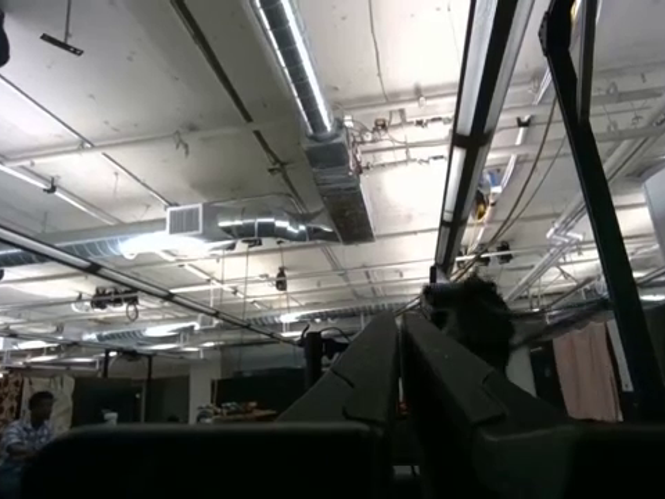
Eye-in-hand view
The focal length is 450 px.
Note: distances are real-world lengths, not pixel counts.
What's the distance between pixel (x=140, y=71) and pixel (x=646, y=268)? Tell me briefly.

The distance of pixel (x=140, y=71) from pixel (x=646, y=268) is about 5136mm.

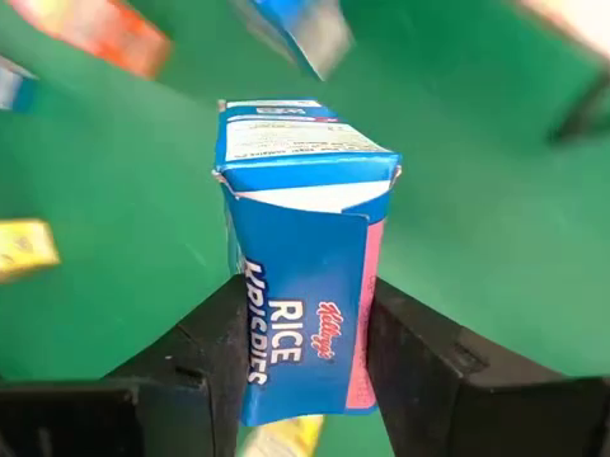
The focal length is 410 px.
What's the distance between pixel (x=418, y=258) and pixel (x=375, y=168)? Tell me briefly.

The distance of pixel (x=418, y=258) from pixel (x=375, y=168) is about 266mm.

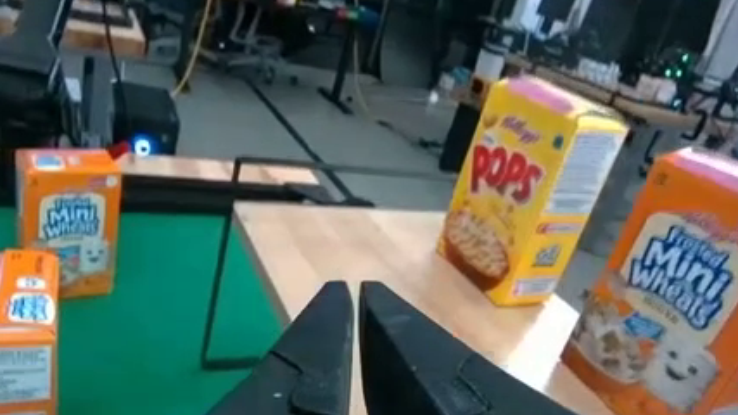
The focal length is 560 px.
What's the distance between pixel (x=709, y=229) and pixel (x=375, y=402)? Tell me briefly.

The distance of pixel (x=709, y=229) from pixel (x=375, y=402) is about 218mm.

